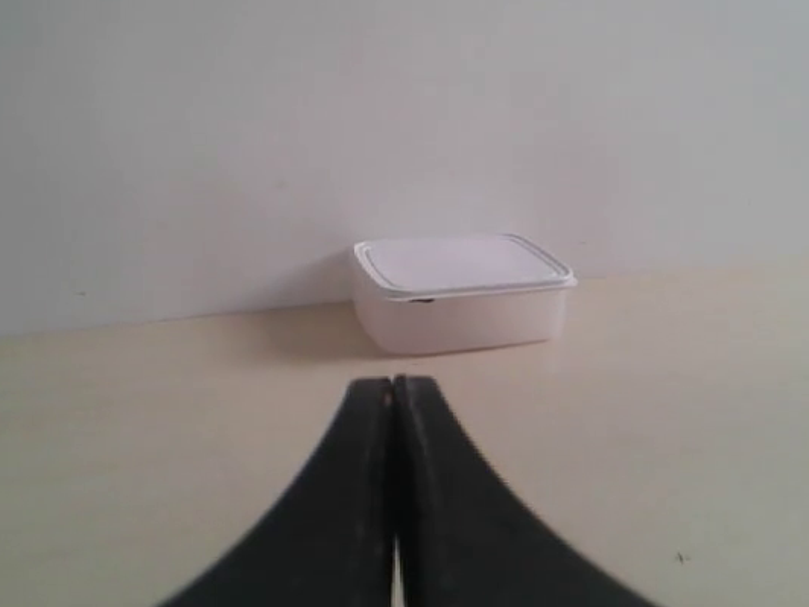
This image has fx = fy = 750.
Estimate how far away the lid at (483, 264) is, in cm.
70.4
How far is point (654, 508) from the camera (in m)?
0.46
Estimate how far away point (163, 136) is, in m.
0.62
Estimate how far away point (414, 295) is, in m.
0.61
